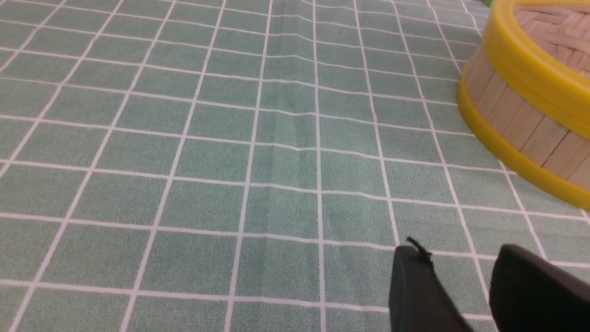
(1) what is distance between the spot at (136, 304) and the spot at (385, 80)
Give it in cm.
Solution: Close to 23.9 cm.
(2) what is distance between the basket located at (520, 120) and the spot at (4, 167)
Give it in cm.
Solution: Close to 29.5 cm.
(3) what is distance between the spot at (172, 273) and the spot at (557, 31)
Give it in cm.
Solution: Close to 31.3 cm.
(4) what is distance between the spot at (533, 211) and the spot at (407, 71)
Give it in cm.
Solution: Close to 14.6 cm.
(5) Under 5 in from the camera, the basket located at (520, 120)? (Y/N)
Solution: N.
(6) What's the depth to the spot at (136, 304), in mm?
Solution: 180 mm or so.
